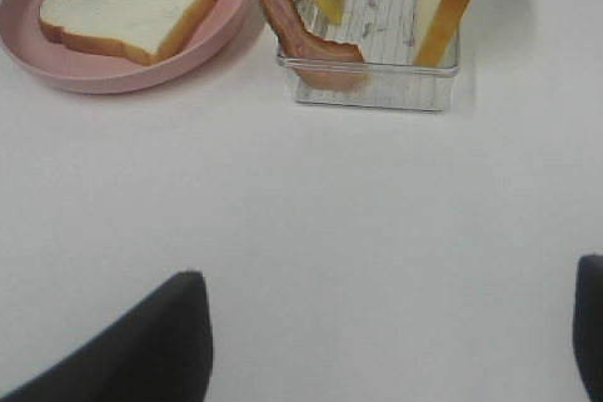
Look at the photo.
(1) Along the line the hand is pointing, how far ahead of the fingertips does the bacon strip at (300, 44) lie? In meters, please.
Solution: That'd be 0.353 meters.
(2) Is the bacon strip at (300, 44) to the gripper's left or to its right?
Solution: Left, that's it.
